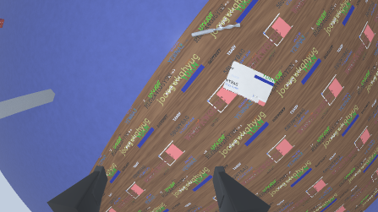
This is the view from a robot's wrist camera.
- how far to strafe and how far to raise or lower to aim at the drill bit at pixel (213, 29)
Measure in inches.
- Right: 3.3 inches / up: 3.9 inches
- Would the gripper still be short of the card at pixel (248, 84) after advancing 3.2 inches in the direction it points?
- Yep
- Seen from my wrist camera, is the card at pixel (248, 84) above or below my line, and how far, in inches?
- Up: 0.4 inches
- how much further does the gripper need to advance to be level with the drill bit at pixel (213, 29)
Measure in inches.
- 9.0 inches
